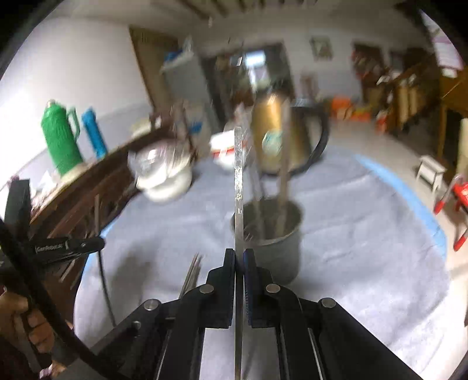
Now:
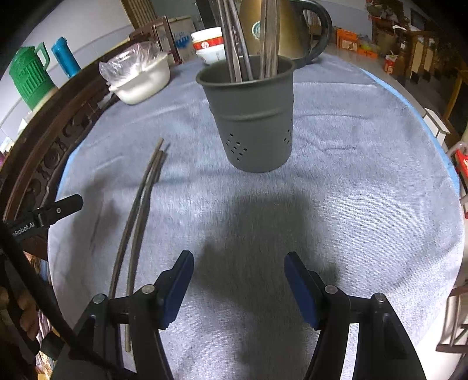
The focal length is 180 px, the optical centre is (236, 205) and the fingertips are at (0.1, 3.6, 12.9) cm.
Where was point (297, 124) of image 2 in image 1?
[304, 240]
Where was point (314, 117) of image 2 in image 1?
[318, 231]
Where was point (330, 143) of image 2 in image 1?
[330, 253]
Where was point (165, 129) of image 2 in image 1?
[195, 239]
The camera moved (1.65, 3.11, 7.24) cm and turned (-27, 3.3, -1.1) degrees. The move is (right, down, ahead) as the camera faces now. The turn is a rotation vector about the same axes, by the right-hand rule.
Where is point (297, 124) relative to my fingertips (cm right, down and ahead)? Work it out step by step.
Same point in image 1: (304, 240)
Lens distortion: too large to triangulate
Depth by eye ≈ 20.7 cm
Right of the camera ≈ 7.9 cm
Down from the camera ≈ -10.6 cm
From the fingertips = (right, down, depth) - fingertips = (7.9, -10.6, 20.7) - (0.1, 3.6, 12.9) = (7.8, -14.2, 7.8) cm
Between the fingers? no
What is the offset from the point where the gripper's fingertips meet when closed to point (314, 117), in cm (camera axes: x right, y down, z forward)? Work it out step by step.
Same point in image 1: (318, 231)
Lens distortion: too large to triangulate
Depth by eye ≈ 20.9 cm
Right of the camera ≈ 10.7 cm
Down from the camera ≈ -12.1 cm
From the fingertips = (right, down, depth) - fingertips = (10.7, -12.1, 20.9) - (0.1, 3.6, 12.9) = (10.6, -15.7, 8.0) cm
Between the fingers? no
